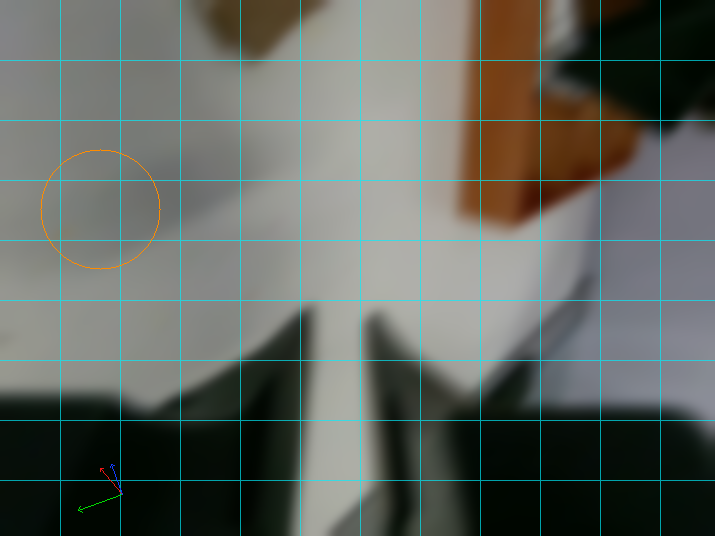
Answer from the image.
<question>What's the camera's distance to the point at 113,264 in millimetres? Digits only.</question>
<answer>179</answer>
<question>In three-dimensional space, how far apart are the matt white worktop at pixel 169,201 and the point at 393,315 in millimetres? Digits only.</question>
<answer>193</answer>
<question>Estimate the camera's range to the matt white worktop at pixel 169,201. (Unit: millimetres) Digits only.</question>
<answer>187</answer>
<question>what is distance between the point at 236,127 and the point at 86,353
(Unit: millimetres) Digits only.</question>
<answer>117</answer>
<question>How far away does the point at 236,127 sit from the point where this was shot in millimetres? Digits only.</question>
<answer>198</answer>
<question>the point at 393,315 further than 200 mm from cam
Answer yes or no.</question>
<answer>Yes.</answer>
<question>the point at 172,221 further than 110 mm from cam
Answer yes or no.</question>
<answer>Yes.</answer>
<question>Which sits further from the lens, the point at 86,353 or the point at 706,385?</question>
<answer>point at 706,385</answer>
